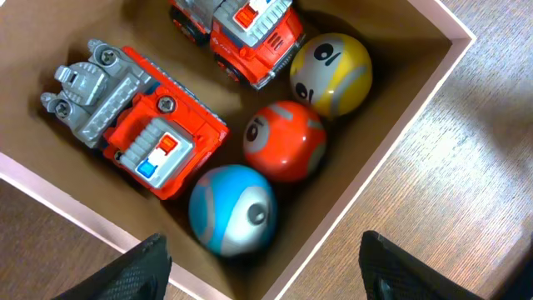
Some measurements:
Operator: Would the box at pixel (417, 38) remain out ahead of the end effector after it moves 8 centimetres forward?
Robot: yes
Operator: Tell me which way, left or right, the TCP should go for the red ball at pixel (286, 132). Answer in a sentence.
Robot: Aligning the TCP with the red ball at pixel (286, 132) requires a shift to the right.
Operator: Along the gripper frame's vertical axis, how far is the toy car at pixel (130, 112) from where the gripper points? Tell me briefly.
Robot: Shift 2.5 centimetres up.
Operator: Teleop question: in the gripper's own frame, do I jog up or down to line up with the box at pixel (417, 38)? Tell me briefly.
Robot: It's up in the gripper's frame.
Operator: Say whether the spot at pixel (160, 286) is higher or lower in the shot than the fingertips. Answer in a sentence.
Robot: The spot at pixel (160, 286) is lower in the shot.
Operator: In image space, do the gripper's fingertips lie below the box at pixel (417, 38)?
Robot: Yes.
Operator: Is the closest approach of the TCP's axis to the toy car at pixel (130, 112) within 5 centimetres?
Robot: no
